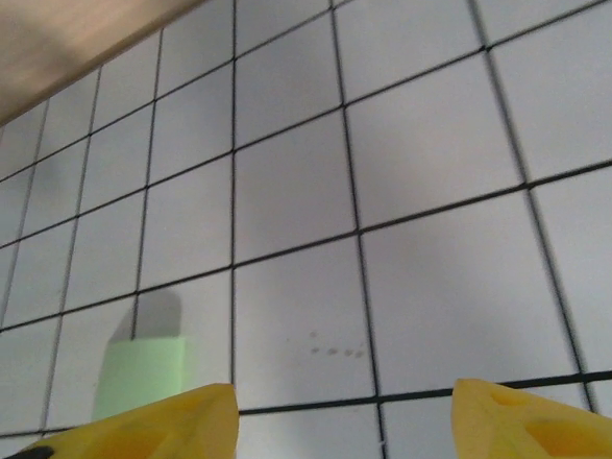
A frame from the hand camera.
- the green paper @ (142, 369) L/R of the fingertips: left
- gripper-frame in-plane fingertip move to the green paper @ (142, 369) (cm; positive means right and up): (-14.7, -14.6)
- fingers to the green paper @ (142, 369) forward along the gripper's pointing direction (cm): 16.9
